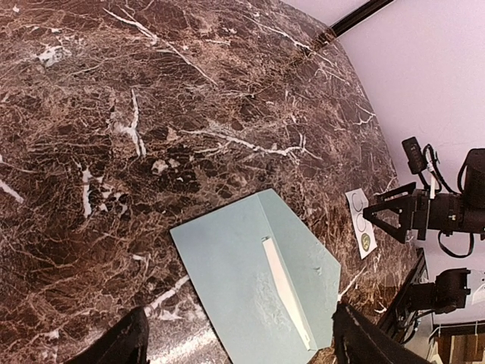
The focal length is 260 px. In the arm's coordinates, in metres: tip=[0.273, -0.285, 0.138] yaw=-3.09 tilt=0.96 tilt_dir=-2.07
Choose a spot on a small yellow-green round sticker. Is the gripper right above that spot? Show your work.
Small yellow-green round sticker: pixel (366, 239)
Going straight down, the gripper lands at: (146, 295)
Gap right in the picture ≈ 0.363 m
Gap up in the picture ≈ 0.067 m
Picture right, in the arm's axes = (cos(yaw), sin(yaw)) = (cos(-3.09), sin(-3.09)) = (-0.999, -0.052)
Picture up, in the arm's axes = (-sin(yaw), cos(yaw)) = (0.052, -0.999)
Move = gap right × picture right + gap up × picture up = 0.363 × (-0.999, -0.052) + 0.067 × (0.052, -0.999) = (-0.359, -0.086) m
Target = tip + move = (0.273, -0.285) + (-0.359, -0.086) = (-0.086, -0.371) m
Distance to move = √((-0.359)² + (-0.086)²) = 0.369 m
Lined up (within 0.02 m)? 0.369 ≥ 0.02, so no
